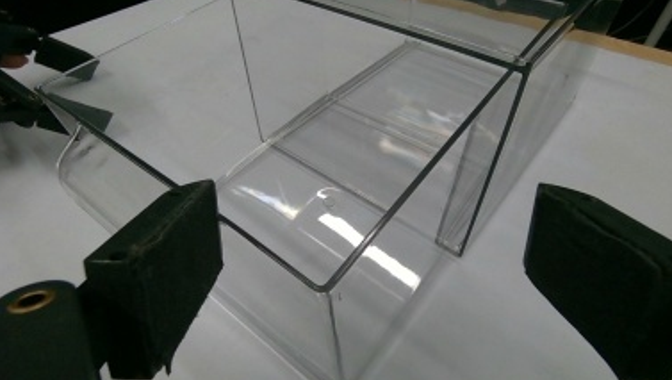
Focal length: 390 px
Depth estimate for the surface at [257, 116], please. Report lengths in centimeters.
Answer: Approx. 25.6 centimeters.
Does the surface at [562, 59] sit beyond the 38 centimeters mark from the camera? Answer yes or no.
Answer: No.
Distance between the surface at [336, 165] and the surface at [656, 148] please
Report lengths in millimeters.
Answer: Approx. 220 millimeters.
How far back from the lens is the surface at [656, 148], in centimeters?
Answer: Approx. 26.0 centimeters.
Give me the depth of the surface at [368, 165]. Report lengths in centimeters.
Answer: Approx. 25.5 centimeters.
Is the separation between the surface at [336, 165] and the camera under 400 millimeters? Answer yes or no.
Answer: Yes.
